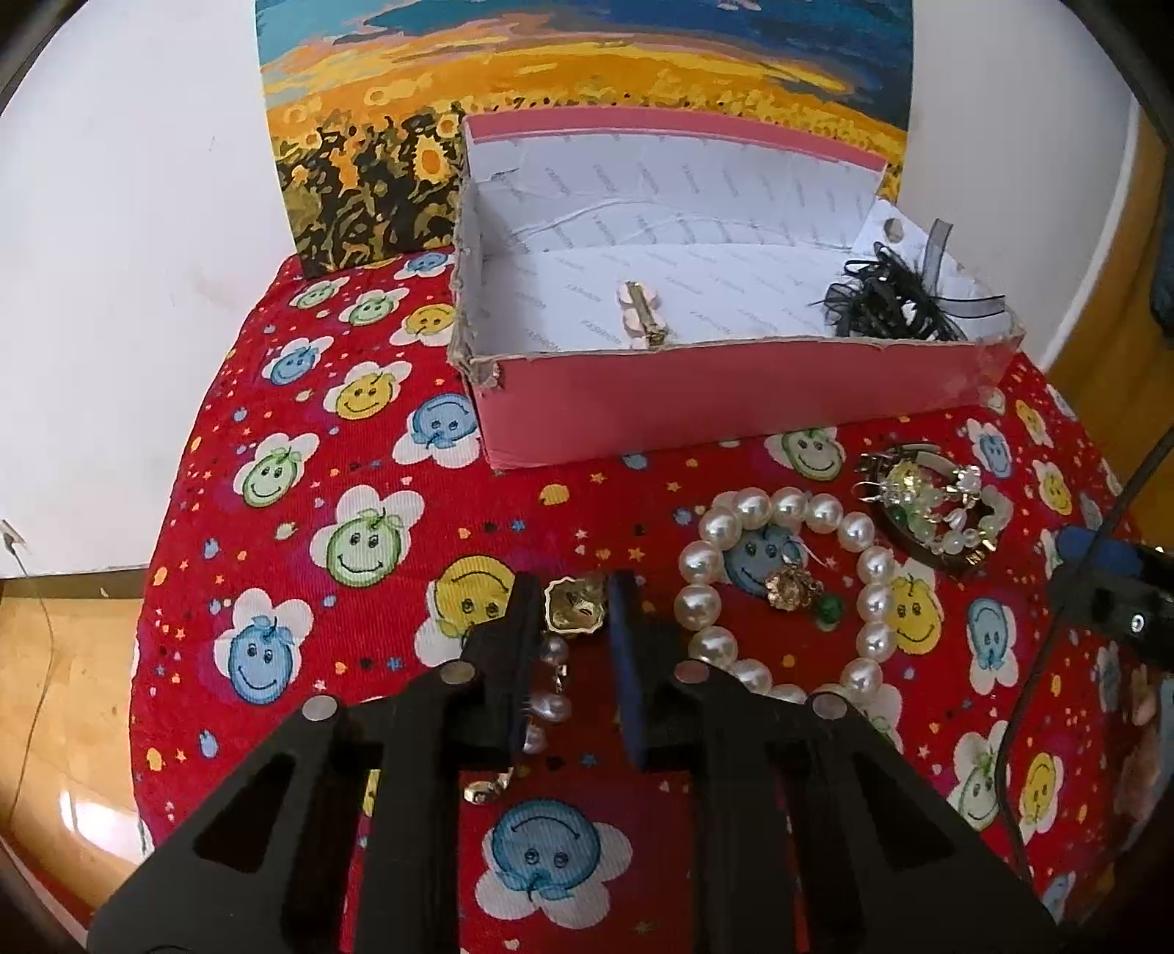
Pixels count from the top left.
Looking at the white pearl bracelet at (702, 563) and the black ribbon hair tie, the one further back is the black ribbon hair tie.
